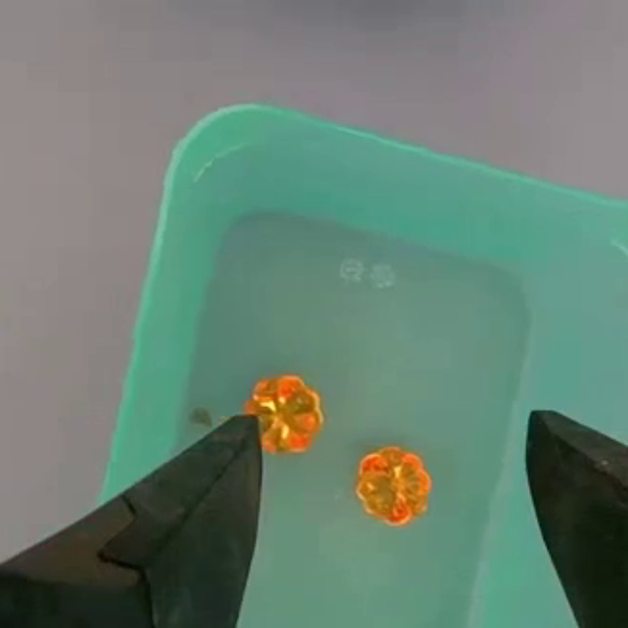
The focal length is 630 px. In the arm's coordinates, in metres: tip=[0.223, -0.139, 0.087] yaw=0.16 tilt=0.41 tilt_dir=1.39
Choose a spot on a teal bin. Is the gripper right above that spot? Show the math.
Teal bin: at (295, 212)
Going straight down, the gripper lands at: (325, 414)
Gap right in the picture ≈ -0.010 m
Gap up in the picture ≈ 0.062 m
Picture right, in the arm's axes = (cos(yaw), sin(yaw)) = (cos(0.16), sin(0.16)) = (0.987, 0.159)
Picture up, in the arm's axes = (-sin(yaw), cos(yaw)) = (-0.159, 0.987)
Move = gap right · picture right + gap up · picture up = -0.010 · (0.987, 0.159) + 0.062 · (-0.159, 0.987) = (-0.020, 0.060) m
Goal = tip + move = (0.223, -0.139) + (-0.020, 0.060) = (0.203, -0.079) m
Length of the move = √((-0.020)² + 0.060²) = 0.063 m
Lined up (within 0.02 m)? 0.063 ≥ 0.02, so no
